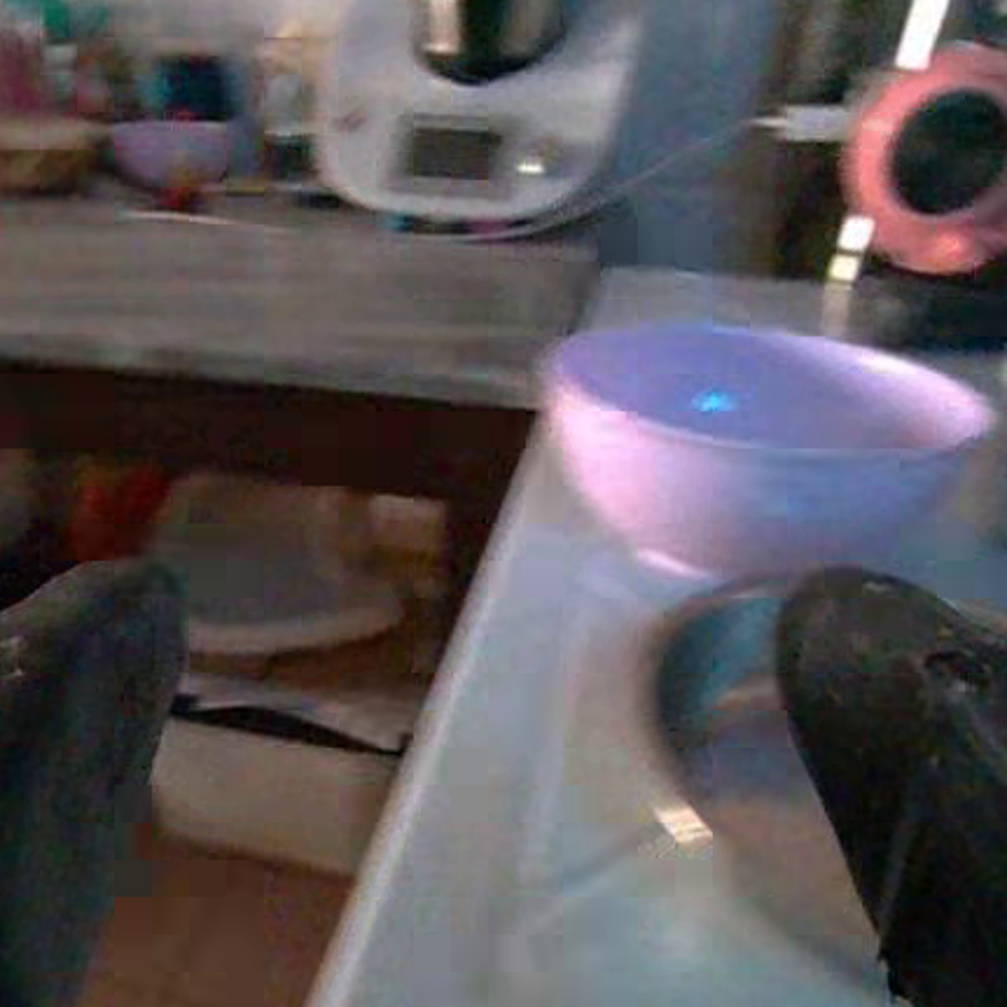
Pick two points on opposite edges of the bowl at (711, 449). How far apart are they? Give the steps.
Real span: about 12.1 cm
Edge pixels: (561, 449), (970, 449)
Apparent span = 970 - 561 = 409 px
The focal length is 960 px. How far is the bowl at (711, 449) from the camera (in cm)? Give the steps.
Depth = focal length * real span / apparent span = 960 * 12.1 / 409 = 28.4 cm
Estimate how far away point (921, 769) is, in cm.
7.4
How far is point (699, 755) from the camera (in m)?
0.236
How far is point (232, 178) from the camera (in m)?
1.002
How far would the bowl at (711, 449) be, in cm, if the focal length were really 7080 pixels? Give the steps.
Depth = focal length * real span / apparent span = 7080 * 12.1 / 409 = 209.5 cm
